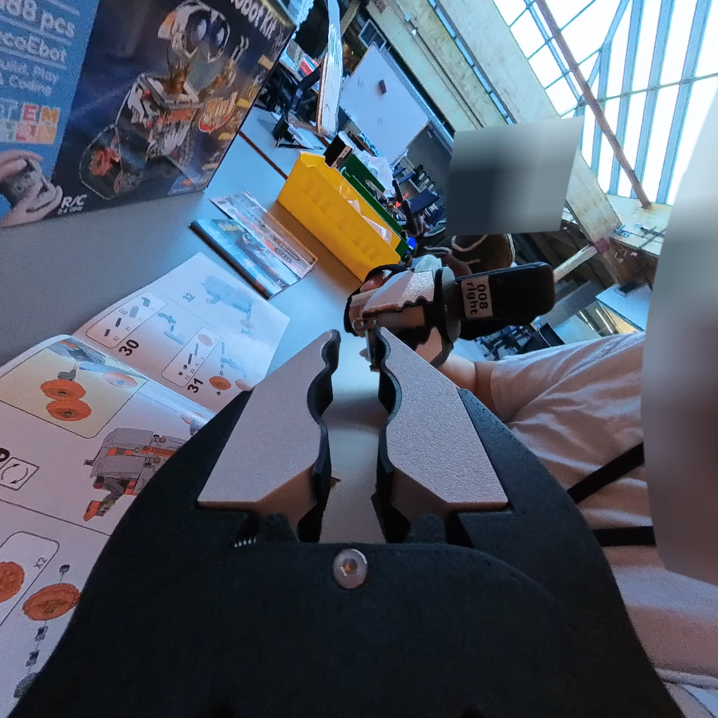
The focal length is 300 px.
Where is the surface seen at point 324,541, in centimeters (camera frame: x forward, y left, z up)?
(23.4, 2.7, -14.2)

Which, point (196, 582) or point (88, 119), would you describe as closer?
point (196, 582)

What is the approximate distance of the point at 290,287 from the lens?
0.443 m

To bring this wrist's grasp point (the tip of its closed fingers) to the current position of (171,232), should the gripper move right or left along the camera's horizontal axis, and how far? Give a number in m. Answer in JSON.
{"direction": "left", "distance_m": 0.204}

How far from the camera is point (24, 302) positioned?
18.8cm

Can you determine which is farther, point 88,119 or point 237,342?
point 237,342

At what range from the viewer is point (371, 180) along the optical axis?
1.578 meters

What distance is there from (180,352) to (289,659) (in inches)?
9.52

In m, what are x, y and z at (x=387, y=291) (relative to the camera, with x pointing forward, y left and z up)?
(0.203, -0.020, 0.046)

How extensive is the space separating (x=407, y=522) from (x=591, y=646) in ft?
0.864

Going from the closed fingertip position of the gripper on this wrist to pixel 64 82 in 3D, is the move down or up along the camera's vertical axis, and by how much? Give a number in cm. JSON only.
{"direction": "up", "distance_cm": 14.4}

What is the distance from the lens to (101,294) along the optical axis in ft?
0.744

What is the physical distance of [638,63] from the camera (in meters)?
4.785

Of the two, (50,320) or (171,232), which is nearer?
(50,320)

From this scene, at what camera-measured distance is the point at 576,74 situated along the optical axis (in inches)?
188.60

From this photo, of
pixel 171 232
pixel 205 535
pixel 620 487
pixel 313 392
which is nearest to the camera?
pixel 205 535

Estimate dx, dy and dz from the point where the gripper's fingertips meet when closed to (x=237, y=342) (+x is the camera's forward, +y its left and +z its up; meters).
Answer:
(0.142, 0.118, 0.002)

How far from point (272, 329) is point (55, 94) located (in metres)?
0.225

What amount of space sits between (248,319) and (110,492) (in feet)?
0.677

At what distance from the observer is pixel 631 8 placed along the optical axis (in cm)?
450.9

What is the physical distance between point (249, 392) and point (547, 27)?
779.8cm

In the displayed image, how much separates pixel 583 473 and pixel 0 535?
1.430ft

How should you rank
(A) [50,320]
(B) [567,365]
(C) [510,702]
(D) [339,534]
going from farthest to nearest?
(B) [567,365] → (D) [339,534] → (A) [50,320] → (C) [510,702]

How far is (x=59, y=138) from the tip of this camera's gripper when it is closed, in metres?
0.233

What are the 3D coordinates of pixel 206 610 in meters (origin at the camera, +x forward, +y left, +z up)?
(0.046, 0.023, -0.038)

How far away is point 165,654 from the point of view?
42mm

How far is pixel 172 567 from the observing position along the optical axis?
0.054m
